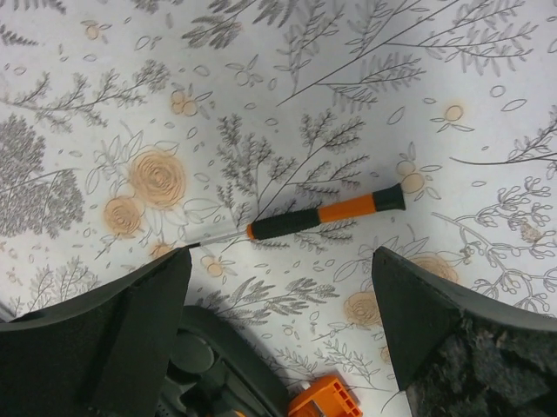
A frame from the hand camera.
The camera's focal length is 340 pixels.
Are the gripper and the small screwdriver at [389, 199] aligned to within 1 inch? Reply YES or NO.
NO.
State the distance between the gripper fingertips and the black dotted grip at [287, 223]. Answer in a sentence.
I'd put it at 2.2 inches.
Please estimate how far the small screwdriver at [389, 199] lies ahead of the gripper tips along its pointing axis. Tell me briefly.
Around 1.7 inches to go.
